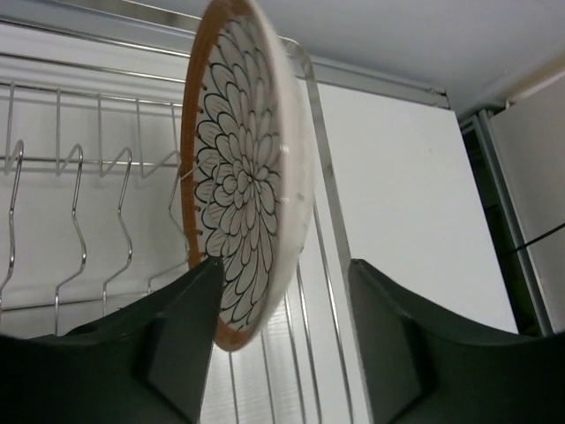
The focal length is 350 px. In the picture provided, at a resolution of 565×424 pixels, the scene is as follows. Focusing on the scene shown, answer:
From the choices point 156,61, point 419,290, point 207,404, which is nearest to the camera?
point 207,404

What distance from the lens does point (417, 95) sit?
1.841 feet

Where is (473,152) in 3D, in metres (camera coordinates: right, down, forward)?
(0.406, -0.141, 0.759)

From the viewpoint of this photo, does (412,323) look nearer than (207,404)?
Yes

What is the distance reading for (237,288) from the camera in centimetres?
18.5

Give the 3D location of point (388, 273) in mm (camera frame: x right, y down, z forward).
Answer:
(118, 68, 410)

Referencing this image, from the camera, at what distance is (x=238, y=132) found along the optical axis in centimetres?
19.2

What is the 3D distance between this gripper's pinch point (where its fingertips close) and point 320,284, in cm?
22.3

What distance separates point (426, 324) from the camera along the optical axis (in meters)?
0.08

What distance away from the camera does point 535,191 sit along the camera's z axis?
2.170ft

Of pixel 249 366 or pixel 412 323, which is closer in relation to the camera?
pixel 412 323

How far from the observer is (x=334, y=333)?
35.4 cm

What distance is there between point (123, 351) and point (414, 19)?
54.0 cm

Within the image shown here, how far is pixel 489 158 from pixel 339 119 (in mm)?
447

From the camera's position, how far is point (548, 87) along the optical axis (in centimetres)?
63.7

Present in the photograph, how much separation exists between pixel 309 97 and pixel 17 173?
1.016 feet

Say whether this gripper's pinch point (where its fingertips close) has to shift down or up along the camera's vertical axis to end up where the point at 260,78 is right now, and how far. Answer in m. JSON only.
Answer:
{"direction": "up", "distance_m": 0.086}

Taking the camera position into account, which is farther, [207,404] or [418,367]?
[207,404]

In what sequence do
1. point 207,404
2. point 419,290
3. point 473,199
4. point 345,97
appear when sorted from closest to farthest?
point 207,404 → point 419,290 → point 345,97 → point 473,199

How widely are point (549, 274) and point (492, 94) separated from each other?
366 millimetres

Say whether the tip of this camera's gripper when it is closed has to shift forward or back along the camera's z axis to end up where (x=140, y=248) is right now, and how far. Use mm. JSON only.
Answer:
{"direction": "forward", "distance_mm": 143}

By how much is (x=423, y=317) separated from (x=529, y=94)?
77.3 cm

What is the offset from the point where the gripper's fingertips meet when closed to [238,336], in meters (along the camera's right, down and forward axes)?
(-0.022, 0.037, 0.021)

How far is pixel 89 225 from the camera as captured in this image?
0.28 meters

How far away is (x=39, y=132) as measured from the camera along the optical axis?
0.931 feet

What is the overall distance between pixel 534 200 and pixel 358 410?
0.56 metres

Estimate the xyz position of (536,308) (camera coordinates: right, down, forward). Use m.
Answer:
(0.463, 0.173, 0.643)
